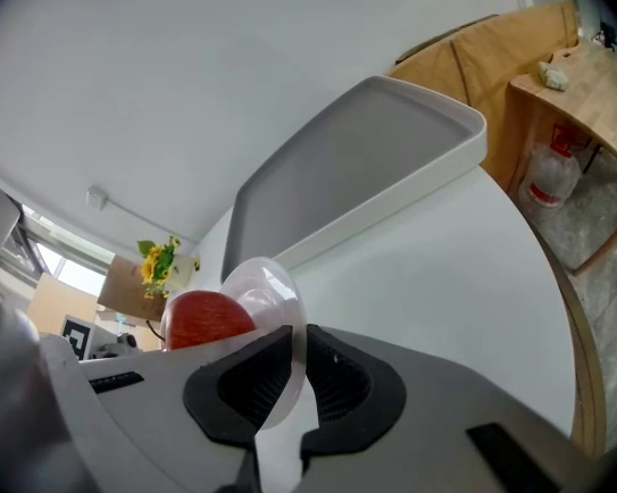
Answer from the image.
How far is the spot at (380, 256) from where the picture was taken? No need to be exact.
15 cm
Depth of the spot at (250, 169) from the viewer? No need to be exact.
54 cm
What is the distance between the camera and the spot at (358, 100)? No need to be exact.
24 cm
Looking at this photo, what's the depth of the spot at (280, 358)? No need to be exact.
9 cm
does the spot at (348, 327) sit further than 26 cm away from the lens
no
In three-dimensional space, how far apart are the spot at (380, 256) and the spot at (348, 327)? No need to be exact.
7 cm
